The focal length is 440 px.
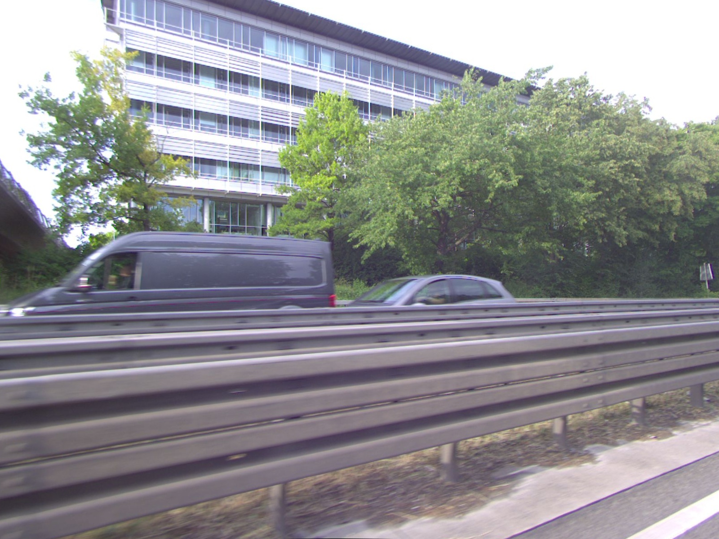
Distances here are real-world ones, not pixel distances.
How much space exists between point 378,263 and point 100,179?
1685 cm

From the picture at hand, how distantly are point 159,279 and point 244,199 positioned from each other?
28.7m

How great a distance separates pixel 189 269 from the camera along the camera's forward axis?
8886 mm

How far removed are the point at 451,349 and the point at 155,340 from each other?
233 cm

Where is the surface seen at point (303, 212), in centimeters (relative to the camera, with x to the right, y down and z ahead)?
(-325, -313, 2518)

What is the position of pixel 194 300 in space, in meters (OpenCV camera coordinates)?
(-3.37, 0.60, 8.85)

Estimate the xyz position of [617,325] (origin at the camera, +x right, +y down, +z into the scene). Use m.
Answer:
(2.33, 0.49, 4.11)

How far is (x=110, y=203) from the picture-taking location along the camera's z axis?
1973cm

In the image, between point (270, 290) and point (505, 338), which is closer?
point (505, 338)

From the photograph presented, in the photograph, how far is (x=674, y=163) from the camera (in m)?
26.1

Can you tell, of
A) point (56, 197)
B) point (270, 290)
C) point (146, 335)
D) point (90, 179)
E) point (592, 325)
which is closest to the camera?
point (146, 335)

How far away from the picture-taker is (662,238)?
3118cm

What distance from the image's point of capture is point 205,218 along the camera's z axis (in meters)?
34.1

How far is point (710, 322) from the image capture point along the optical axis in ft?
16.6

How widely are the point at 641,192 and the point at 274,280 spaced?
83.2ft

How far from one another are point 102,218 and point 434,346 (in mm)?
24195

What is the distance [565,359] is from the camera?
356 centimetres

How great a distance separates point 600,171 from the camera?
24.1m

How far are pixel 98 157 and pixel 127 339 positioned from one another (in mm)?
21052

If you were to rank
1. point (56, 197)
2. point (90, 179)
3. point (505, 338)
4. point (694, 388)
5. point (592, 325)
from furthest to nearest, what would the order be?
point (90, 179) → point (56, 197) → point (694, 388) → point (592, 325) → point (505, 338)

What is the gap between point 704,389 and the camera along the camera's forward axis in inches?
240

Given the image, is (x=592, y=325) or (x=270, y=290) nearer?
(x=592, y=325)

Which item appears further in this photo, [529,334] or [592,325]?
[592,325]
